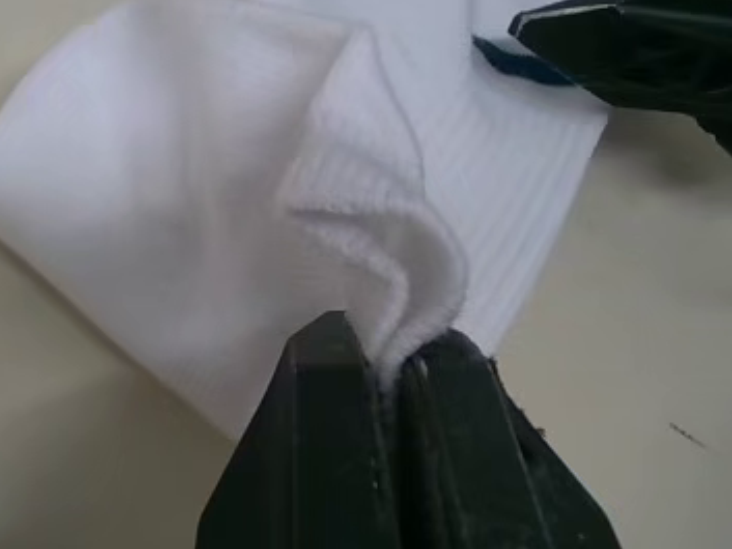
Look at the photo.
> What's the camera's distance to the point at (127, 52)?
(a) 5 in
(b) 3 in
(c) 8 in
a
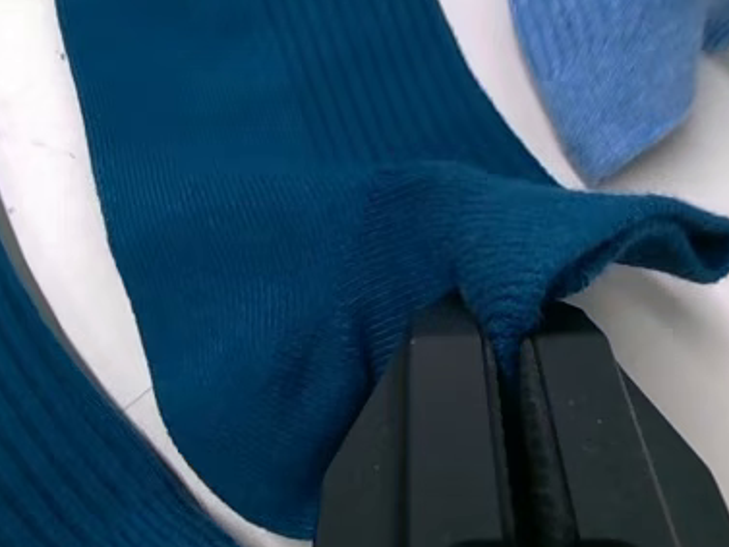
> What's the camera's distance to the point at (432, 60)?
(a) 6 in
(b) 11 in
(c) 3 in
a
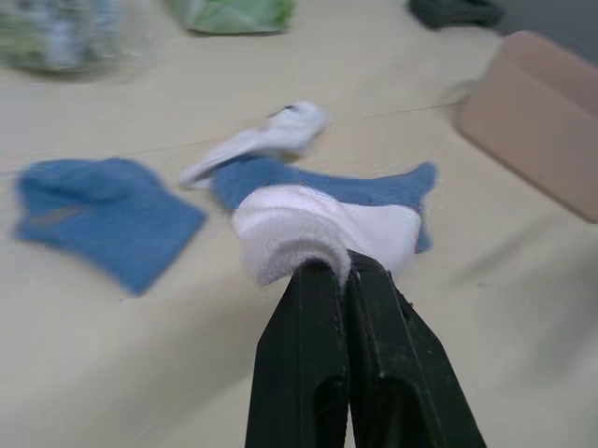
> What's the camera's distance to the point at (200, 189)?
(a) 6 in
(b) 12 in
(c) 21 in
b
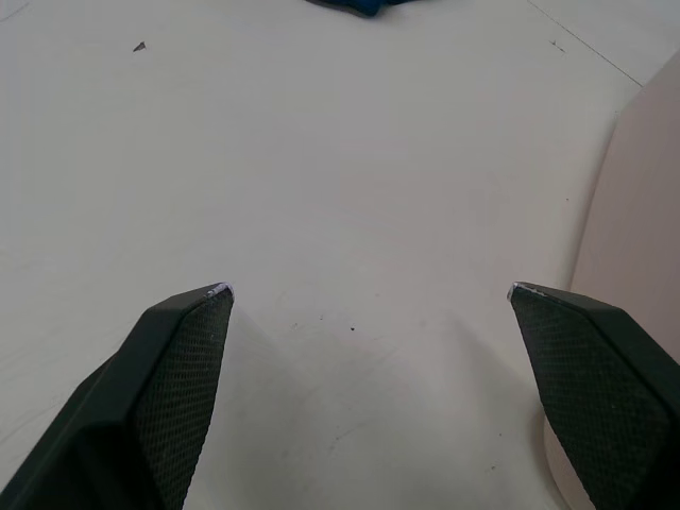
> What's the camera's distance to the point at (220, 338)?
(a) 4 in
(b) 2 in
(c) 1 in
a
